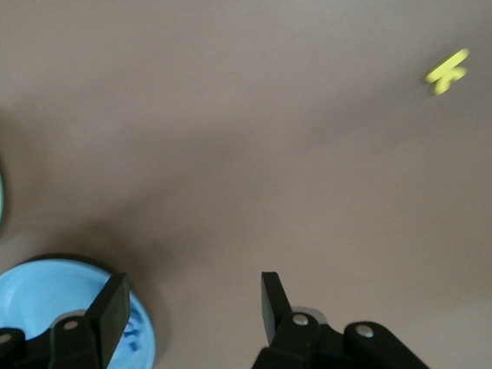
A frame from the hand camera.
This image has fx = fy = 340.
**Is the blue plate at pixel (41, 290) positioned less than 150 millimeters from the arm's fingertips?**
no

